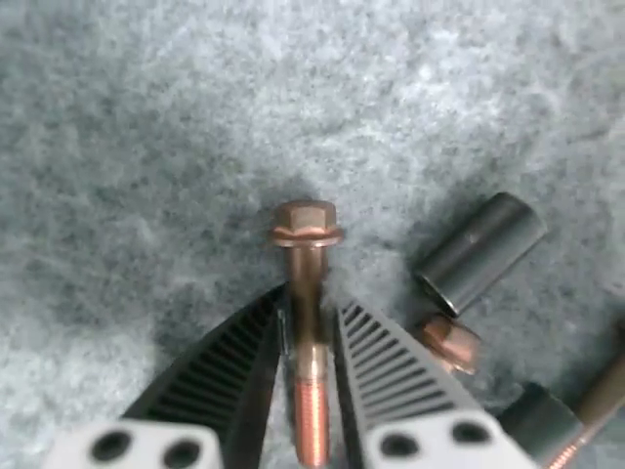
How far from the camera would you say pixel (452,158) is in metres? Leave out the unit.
0.126
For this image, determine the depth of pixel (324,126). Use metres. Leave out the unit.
0.118
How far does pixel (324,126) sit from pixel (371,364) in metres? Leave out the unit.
0.062
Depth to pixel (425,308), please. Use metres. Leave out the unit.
0.129
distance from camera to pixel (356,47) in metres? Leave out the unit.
0.117
